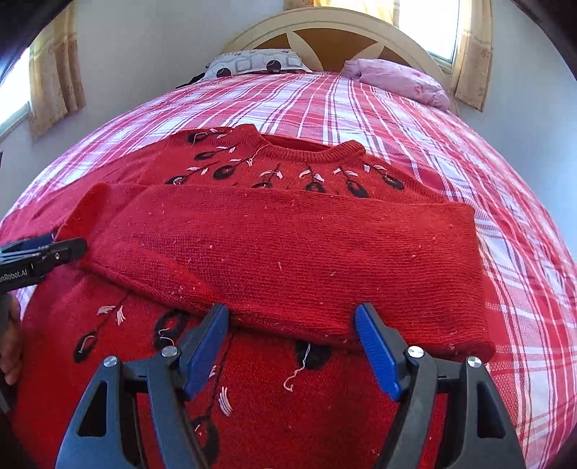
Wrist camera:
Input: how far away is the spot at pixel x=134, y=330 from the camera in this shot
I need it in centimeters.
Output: 10.2 centimeters
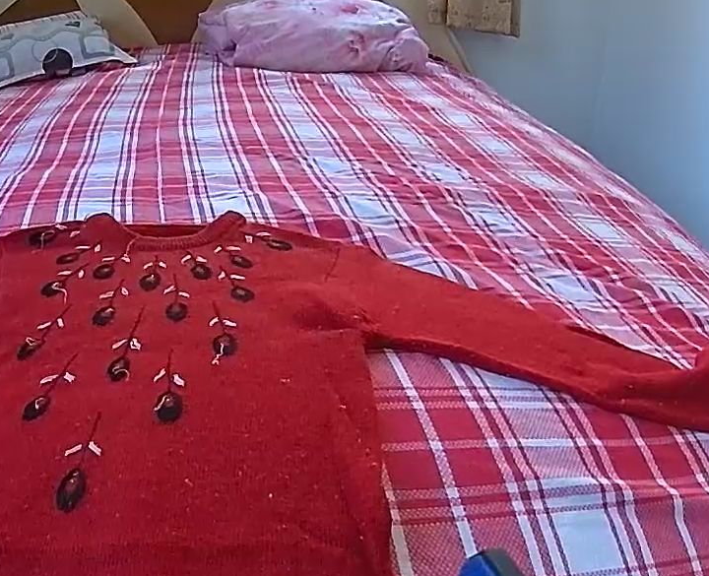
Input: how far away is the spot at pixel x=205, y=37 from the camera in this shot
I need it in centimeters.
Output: 164.2 centimeters
